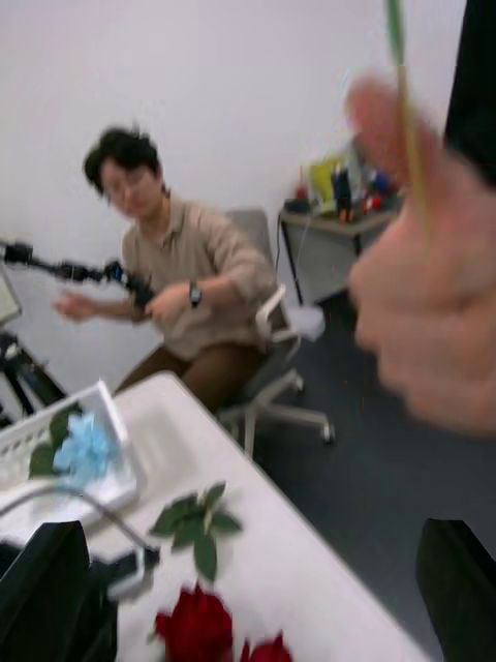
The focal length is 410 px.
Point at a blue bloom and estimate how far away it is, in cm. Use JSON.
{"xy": [87, 451], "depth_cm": 76.4}
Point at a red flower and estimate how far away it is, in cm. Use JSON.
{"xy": [198, 626], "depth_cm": 44.5}
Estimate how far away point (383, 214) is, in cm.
197.7
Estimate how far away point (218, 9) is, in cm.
194.2
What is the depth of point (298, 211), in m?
2.370
